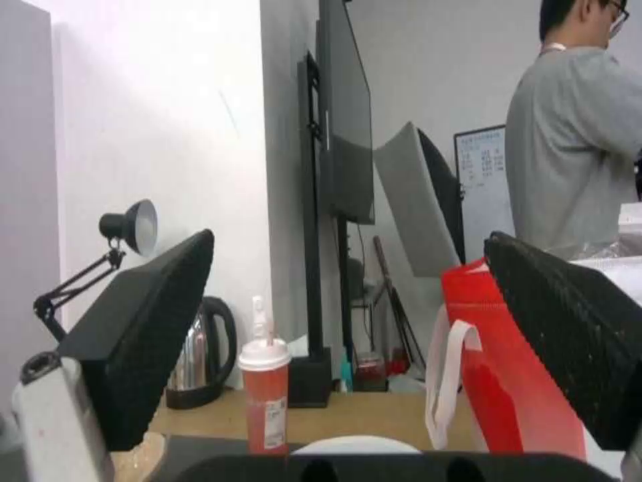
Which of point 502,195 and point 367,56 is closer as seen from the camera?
point 502,195

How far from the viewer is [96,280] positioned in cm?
91.1

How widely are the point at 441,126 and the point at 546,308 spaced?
3.092m

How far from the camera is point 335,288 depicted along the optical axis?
5.356 feet

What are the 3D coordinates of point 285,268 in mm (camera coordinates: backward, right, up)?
(-1082, -121, -70)

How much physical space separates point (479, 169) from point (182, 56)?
7.617ft

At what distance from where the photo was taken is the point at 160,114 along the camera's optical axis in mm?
1087

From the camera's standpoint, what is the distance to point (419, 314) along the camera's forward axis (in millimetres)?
3289

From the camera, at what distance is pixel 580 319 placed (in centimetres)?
7.7

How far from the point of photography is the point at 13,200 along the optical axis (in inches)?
42.97

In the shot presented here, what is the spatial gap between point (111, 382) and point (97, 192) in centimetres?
134.0

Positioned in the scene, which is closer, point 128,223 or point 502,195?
point 128,223

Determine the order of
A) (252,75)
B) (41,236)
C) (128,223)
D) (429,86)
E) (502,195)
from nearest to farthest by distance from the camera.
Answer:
(128,223) < (252,75) < (41,236) < (502,195) < (429,86)

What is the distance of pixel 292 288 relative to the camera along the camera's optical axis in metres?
1.122

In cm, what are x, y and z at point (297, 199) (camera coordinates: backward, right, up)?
(-120.4, -9.0, 11.2)

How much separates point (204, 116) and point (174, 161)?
155mm

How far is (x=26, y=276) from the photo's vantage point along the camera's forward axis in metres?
1.114
